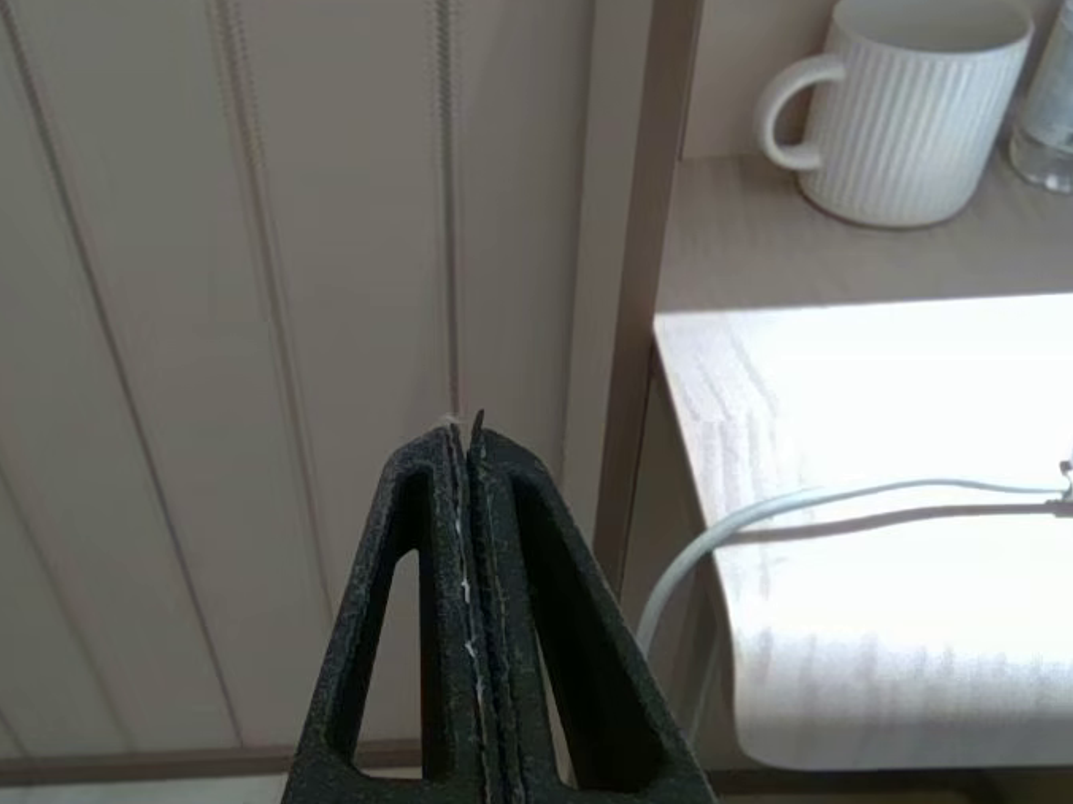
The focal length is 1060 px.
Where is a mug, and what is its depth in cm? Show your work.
Pixel: (910, 76)
Edge pixels: (796, 63), (996, 134)
Apparent span = sqrt((996 - 796)**2 + (134 - 63)**2) = 212 px
Actual span ~ 11.1 cm
Depth = focal length * actual span / apparent span = 1060 * 11.1 / 212 = 55.5 cm
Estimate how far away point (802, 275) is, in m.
0.573
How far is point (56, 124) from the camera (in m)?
0.686
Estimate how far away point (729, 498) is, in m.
0.460
